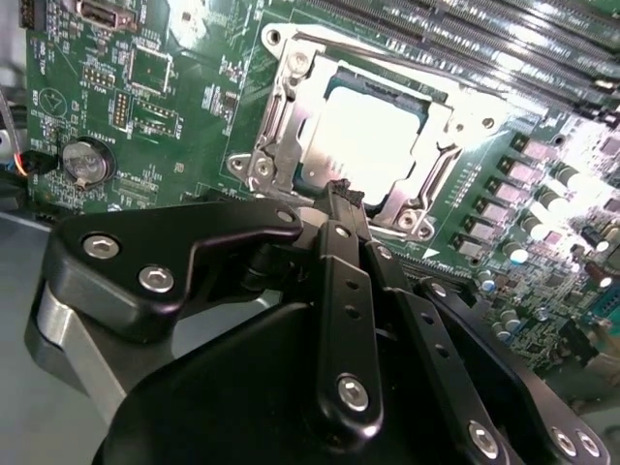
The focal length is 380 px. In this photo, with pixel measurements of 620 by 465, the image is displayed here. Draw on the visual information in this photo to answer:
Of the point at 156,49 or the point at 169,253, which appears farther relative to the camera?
the point at 156,49

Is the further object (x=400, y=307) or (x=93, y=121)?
(x=93, y=121)

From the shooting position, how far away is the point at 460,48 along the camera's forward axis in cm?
14.4

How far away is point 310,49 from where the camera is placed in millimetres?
146

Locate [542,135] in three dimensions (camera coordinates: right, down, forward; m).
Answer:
(0.098, -0.040, 0.160)

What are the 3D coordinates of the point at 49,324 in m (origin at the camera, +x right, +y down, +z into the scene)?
(-0.050, 0.018, 0.074)

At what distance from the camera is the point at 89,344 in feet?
0.222

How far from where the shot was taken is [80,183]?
0.583ft

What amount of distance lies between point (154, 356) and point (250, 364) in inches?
0.71

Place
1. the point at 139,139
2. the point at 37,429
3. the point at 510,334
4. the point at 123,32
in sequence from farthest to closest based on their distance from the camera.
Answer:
1. the point at 510,334
2. the point at 139,139
3. the point at 123,32
4. the point at 37,429

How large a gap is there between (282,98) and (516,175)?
0.104 metres

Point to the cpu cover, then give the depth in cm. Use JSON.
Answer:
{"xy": [282, 136], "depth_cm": 16.1}

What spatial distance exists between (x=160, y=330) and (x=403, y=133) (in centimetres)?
12.3

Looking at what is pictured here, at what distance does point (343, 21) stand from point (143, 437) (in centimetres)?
14.5

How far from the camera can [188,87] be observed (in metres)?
0.160

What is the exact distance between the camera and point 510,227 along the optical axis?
18.2 centimetres

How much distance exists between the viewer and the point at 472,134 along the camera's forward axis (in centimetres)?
16.0

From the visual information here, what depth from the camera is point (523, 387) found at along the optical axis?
0.088 meters
